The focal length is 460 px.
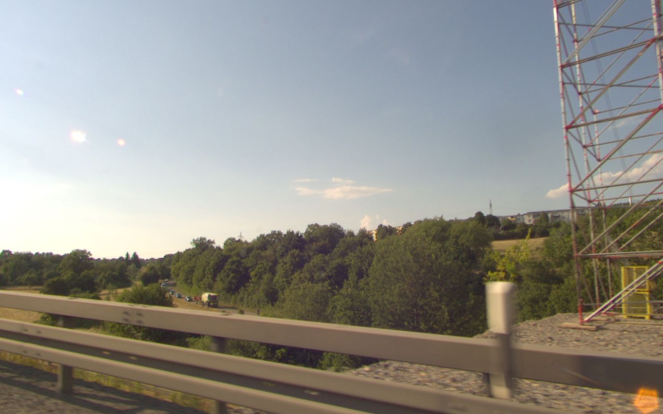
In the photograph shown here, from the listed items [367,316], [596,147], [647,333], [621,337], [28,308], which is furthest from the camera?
[367,316]

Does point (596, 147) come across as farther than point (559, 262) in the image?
No

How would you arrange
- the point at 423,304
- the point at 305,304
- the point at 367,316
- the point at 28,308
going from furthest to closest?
the point at 305,304, the point at 367,316, the point at 423,304, the point at 28,308

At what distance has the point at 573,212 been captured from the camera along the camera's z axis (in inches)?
598

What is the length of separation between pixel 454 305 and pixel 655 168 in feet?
45.9

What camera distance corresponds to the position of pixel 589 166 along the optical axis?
1810 centimetres

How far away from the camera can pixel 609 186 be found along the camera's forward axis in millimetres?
14683

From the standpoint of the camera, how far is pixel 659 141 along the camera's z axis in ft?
54.9

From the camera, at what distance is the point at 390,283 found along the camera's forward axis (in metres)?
32.5

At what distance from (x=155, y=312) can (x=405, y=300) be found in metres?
43.6

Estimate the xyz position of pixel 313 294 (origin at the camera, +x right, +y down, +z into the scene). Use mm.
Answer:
(-1772, 8188, 44544)

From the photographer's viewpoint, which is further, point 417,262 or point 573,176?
point 417,262

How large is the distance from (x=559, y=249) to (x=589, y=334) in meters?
74.4

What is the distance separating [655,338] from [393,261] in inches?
785

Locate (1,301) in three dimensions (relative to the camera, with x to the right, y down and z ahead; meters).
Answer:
(-3.63, 1.00, 4.85)

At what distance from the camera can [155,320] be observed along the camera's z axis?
60976mm

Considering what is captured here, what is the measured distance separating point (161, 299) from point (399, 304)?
144 feet

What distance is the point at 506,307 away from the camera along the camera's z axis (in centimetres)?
7850

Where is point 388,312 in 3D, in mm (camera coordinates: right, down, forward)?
(3755, 6788, 30876)

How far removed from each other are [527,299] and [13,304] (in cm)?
7908

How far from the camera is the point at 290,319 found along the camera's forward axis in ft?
145

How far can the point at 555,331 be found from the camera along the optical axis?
564 inches

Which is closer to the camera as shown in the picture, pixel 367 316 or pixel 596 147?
pixel 596 147
